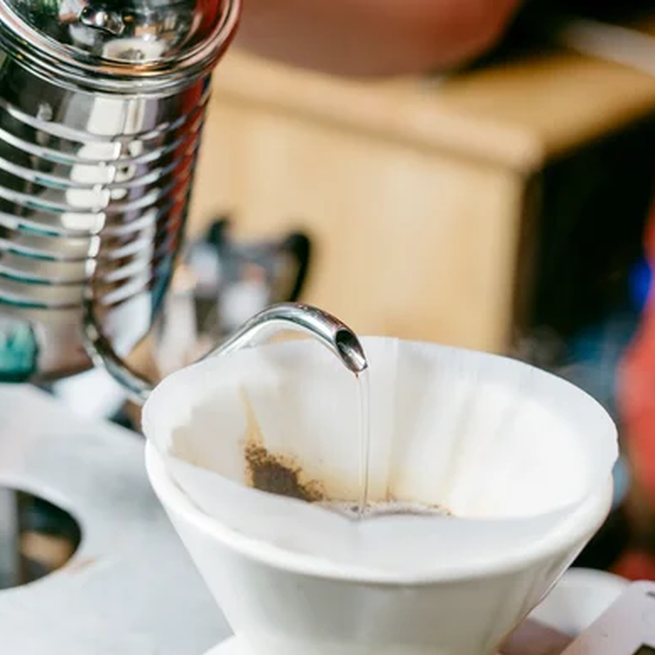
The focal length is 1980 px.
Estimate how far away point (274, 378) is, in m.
0.493
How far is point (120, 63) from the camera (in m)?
0.512
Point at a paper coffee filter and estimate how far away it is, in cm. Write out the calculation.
Pixel: (414, 449)
Edges: (147, 433), (613, 463)
Size in the image = sqrt((613 - 147)**2 + (463 - 433)**2) = 467 px
Physical size ~ 11.5 cm
Depth = focal length * physical size / size in the image = 1980 * 11.5 / 467 = 48.8 cm
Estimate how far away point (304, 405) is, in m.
0.496
